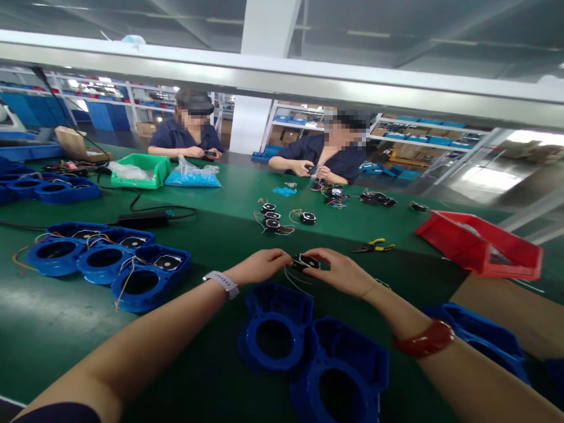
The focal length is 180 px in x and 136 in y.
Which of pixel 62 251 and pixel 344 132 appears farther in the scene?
pixel 344 132

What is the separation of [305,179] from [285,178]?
0.123 metres

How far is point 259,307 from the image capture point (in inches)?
11.40

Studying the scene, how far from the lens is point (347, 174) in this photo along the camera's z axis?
115.7 centimetres

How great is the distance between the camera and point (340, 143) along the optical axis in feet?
3.628

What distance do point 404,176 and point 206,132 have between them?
527.7cm

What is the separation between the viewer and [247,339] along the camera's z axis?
24.6 centimetres

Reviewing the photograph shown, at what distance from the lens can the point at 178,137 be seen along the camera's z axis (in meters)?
1.002

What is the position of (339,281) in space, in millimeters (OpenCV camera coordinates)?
(90, 151, 321)

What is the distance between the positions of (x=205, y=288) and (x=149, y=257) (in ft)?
0.581

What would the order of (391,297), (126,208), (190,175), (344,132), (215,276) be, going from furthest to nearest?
(344,132)
(190,175)
(126,208)
(391,297)
(215,276)

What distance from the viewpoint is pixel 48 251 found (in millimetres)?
301

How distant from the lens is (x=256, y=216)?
0.597 m

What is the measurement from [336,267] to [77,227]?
1.836 feet

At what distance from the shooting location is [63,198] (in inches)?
16.46

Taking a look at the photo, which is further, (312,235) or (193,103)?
(193,103)

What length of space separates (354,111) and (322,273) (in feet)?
2.992

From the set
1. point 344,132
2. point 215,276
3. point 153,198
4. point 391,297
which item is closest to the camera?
point 215,276

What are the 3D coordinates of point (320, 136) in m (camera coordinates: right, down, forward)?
(0.194, -0.529, 1.050)

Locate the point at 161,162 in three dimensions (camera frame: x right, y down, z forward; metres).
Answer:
(-0.469, -0.254, 0.642)

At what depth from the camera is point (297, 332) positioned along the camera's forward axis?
0.913 feet

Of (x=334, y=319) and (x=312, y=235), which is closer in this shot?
(x=334, y=319)

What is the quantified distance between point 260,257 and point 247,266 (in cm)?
3.7
